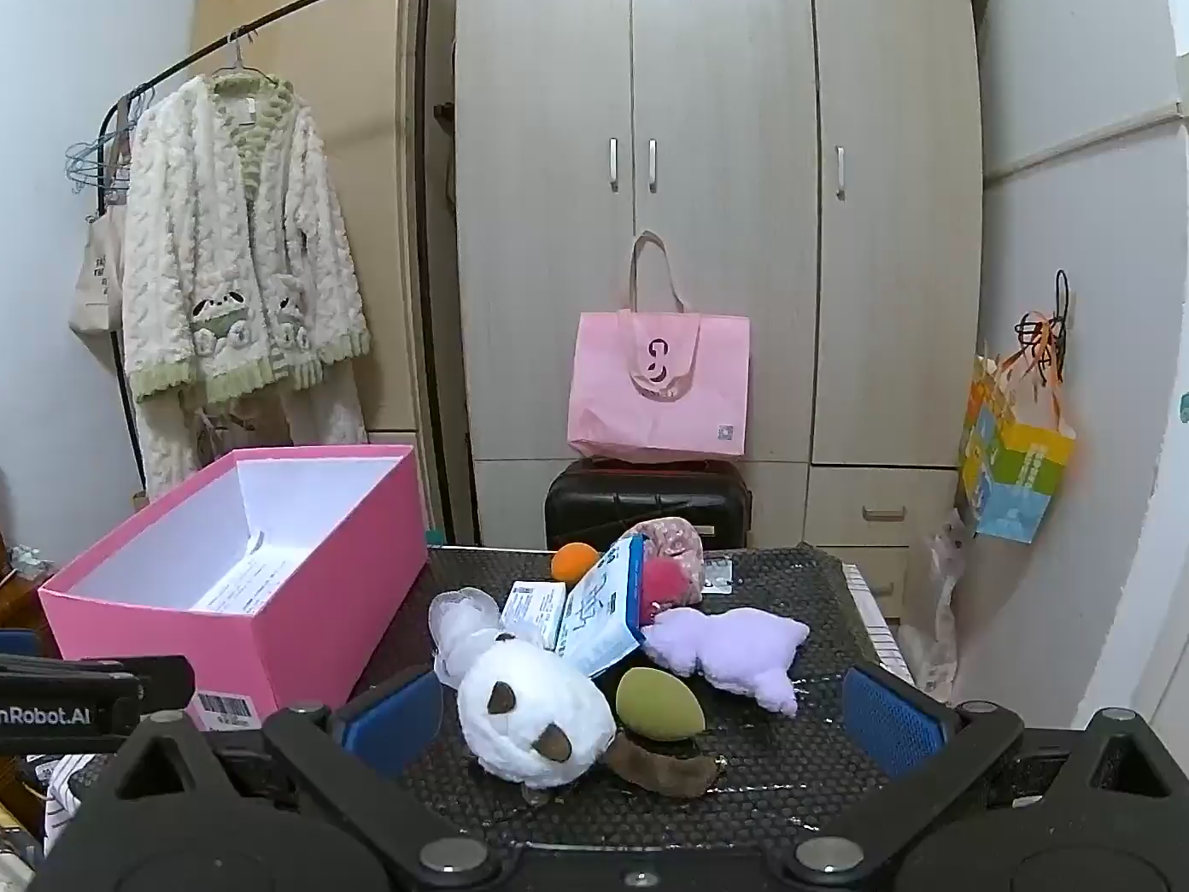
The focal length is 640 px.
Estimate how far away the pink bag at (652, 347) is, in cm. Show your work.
Physical size: about 31.6 cm
Endpoints: (576, 342), (748, 354)
Size in the image = sqrt((748 - 576)^2 + (354 - 342)^2) = 172 px
Distance from the camera = focal length * physical size / size in the image = 640 * 31.6 / 172 = 117.6 cm
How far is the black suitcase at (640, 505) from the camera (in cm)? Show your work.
Physical size: about 36.5 cm
Endpoints: (545, 504), (751, 507)
Size in the image = sqrt((751 - 545)^2 + (507 - 504)^2) = 206 px
Distance from the camera = focal length * physical size / size in the image = 640 * 36.5 / 206 = 113.4 cm
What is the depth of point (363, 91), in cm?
109.0
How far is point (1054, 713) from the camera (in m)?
0.800
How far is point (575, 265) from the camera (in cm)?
115.0
